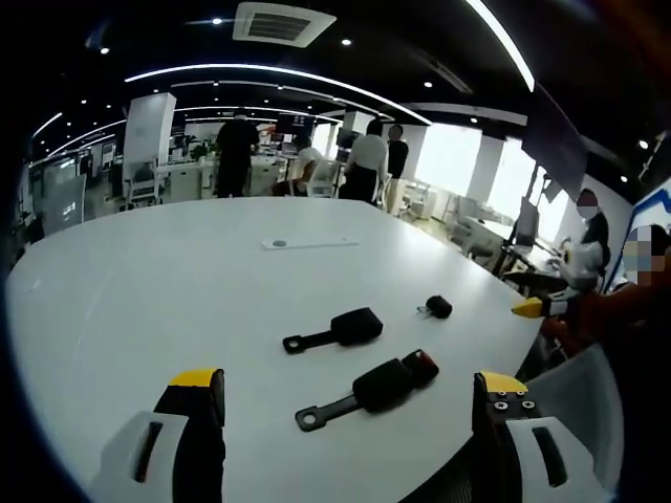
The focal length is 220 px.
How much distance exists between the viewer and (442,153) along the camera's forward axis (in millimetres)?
4286

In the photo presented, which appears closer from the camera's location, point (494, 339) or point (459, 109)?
point (494, 339)

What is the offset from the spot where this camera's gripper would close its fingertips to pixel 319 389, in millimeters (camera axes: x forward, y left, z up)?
(137, 39, -98)

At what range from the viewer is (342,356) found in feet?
1.010

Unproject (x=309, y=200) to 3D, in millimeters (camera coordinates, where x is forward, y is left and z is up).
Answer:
(1069, 186, 334)

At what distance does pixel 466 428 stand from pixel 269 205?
0.957 metres

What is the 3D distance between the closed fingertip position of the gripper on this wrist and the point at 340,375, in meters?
0.186

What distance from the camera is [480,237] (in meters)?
2.270

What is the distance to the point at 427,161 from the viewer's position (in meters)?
4.648

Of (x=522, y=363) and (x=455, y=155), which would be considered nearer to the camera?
(x=522, y=363)

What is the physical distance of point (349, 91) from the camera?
4056 millimetres

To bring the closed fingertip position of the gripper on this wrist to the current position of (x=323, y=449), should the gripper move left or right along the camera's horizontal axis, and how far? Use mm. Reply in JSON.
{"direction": "left", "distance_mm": 29}

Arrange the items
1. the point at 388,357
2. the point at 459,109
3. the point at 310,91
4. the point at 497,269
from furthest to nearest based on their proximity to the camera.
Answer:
the point at 310,91 → the point at 459,109 → the point at 497,269 → the point at 388,357

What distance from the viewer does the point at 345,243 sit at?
0.670 meters

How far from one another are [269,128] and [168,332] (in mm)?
5614

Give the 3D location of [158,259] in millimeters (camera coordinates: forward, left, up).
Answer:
(395, 456, 19)

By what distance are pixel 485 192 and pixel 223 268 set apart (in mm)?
4735

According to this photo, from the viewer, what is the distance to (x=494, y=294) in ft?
1.940

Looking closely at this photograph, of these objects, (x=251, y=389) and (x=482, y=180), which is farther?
(x=482, y=180)

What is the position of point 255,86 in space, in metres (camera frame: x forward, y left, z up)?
(3.551, 2.133, 4.212)

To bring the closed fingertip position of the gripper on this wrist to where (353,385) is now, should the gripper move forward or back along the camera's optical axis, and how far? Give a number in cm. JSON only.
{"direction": "forward", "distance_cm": 13.4}

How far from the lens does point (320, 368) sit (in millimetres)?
282

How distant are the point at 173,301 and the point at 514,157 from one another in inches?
197.30

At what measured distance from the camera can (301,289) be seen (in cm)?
43.0

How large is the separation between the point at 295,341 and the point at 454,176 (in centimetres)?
504.5

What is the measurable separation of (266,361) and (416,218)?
4.304 meters

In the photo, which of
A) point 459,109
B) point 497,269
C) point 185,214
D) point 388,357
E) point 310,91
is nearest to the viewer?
point 388,357
